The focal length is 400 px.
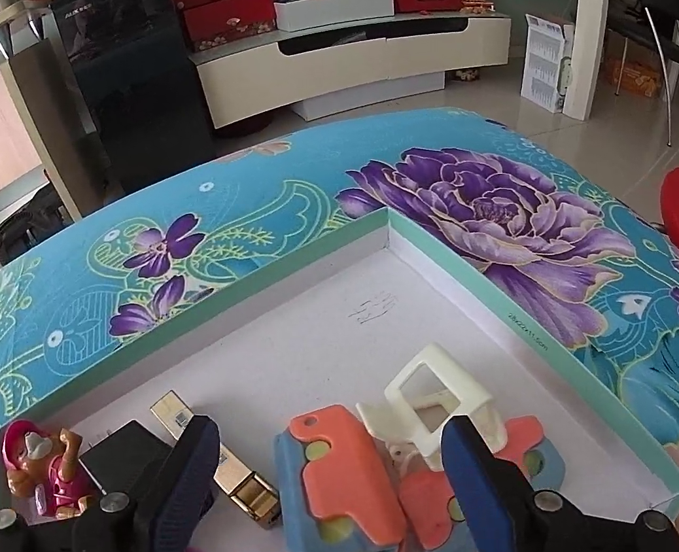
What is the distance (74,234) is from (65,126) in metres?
0.929

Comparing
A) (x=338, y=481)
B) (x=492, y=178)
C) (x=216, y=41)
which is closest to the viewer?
(x=338, y=481)

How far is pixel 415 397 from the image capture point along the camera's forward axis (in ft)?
0.535

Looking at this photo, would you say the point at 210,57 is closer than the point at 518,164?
No

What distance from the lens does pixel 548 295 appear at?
0.713 ft

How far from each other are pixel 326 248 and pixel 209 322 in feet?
0.263

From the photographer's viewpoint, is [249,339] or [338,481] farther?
[249,339]

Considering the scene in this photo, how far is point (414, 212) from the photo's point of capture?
0.917ft

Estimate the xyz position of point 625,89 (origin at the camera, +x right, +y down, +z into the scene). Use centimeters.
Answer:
(163.2, -112.6, 169.4)

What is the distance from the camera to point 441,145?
1.123 feet

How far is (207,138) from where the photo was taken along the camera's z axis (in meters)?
1.156

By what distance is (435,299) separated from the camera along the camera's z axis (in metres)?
0.227

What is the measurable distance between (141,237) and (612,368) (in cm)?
33.8

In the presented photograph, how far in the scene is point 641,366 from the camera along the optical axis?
0.573 ft

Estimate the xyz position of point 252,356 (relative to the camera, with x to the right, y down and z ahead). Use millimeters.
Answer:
(-48, 44, 212)

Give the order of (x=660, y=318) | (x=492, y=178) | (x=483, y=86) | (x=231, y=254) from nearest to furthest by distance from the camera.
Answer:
(x=660, y=318)
(x=231, y=254)
(x=492, y=178)
(x=483, y=86)

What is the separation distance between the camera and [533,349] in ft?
0.589

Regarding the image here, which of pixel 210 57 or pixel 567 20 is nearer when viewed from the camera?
pixel 210 57

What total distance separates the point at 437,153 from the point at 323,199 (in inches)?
4.47

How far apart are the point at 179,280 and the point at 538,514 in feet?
0.823

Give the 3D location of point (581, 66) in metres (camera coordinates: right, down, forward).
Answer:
(0.946, -0.853, 1.215)

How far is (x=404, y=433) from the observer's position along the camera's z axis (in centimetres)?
14.6

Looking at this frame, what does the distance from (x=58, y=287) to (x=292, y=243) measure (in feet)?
0.647
